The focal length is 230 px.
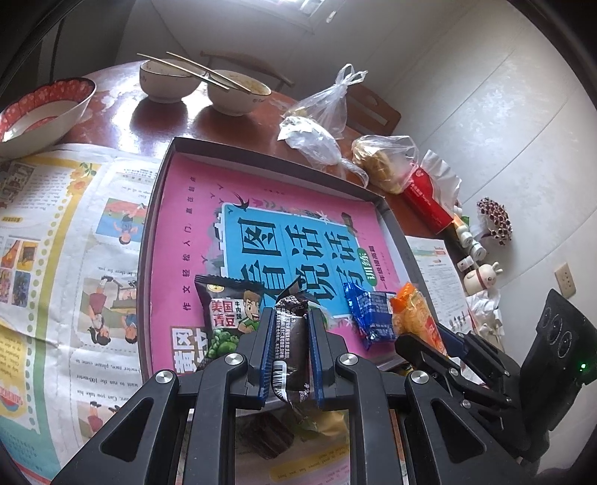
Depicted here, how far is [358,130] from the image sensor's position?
1099 millimetres

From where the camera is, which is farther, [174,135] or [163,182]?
[174,135]

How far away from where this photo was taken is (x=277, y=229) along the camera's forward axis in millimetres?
223

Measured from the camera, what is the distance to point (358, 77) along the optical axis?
3.284 feet

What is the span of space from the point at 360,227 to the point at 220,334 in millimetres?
236

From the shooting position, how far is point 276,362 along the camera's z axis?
103mm

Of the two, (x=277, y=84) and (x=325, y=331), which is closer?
(x=325, y=331)

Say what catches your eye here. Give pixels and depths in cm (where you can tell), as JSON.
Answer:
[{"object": "shallow grey box", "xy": [160, 194], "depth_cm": 16.2}, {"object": "red-rimmed bowl", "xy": [40, 111]}, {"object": "red box", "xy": [429, 201], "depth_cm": 48.2}, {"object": "green pea packet", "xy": [224, 313], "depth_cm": 13.3}, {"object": "blue packet", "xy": [369, 313], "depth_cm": 19.7}]

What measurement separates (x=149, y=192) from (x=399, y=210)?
46.0 cm

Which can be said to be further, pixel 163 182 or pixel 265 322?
pixel 163 182

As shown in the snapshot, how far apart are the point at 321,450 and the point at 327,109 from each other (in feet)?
1.72

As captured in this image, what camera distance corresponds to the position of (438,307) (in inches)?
13.53

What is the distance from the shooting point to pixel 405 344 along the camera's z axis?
0.14m

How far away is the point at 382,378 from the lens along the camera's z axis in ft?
0.22

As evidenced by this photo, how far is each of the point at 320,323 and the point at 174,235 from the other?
0.13m

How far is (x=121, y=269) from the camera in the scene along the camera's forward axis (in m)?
0.14

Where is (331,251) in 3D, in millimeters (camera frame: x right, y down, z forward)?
(40, -4, 247)

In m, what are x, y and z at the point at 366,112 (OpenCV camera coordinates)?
(0.386, -0.767, 1.017)
